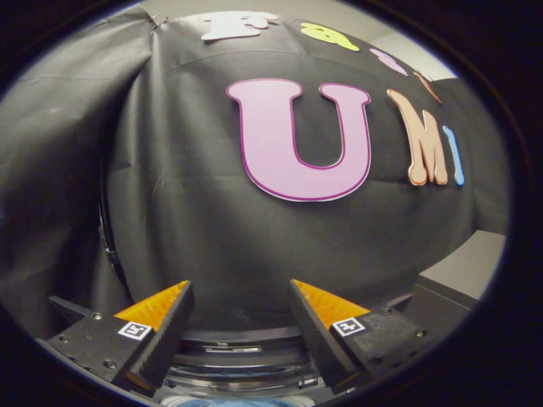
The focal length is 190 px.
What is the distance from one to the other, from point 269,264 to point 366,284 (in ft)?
0.884

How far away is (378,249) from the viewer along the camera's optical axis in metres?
0.378

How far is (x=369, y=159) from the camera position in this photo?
343mm

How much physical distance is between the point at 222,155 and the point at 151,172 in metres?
0.144

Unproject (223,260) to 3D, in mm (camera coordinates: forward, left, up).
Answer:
(343, 94, -131)

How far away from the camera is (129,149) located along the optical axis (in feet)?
0.799

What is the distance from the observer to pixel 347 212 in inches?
14.14

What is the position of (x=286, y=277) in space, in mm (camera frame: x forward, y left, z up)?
(361, -36, -178)

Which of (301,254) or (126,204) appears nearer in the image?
(126,204)

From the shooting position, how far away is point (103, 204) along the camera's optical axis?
0.241 metres

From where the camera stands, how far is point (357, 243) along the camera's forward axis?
1.214 ft

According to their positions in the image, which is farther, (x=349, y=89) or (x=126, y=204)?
(x=349, y=89)

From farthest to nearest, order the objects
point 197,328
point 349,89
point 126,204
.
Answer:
point 197,328 > point 349,89 > point 126,204

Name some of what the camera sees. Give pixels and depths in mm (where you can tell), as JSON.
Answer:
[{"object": "clothes", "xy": [233, 402]}, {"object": "dark round-topped washing machine", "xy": [239, 353]}, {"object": "black cloth wall", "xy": [216, 237], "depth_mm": 339}]

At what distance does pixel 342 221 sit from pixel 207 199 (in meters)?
0.272

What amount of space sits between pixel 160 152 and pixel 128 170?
0.087m

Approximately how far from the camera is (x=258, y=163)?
0.334 m

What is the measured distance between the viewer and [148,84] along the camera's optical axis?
0.264 metres
